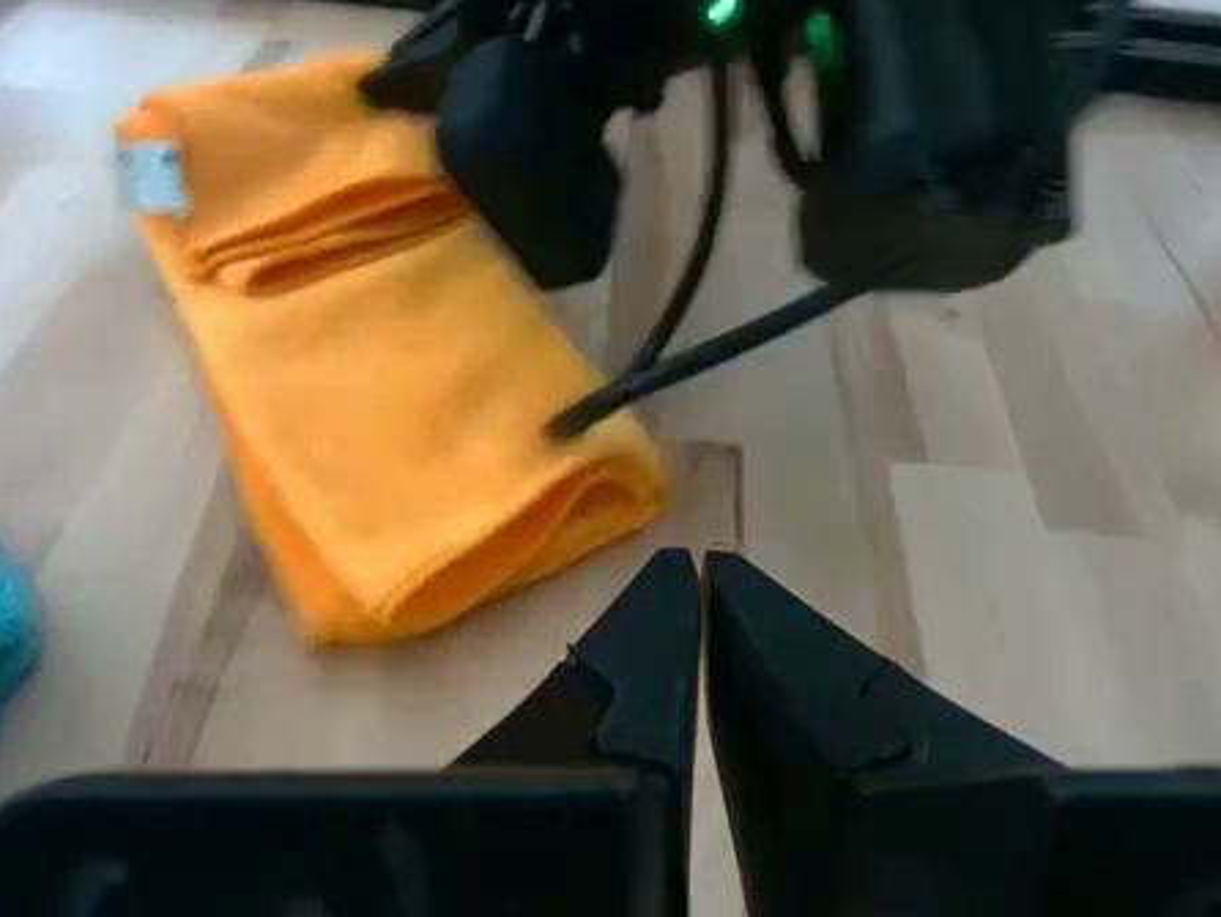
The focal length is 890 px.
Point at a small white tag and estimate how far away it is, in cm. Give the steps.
Location: (151, 160)
Endpoints: (154, 143), (154, 212)
Apparent span = 212 - 143 = 69 px
True span ≈ 2.2 cm
Depth = focal length * true span / apparent span = 890 * 2.2 / 69 = 28.4 cm
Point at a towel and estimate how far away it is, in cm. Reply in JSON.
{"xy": [387, 359], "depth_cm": 26.2}
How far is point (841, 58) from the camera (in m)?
0.20
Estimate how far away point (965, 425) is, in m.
0.28
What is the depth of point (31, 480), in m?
0.24
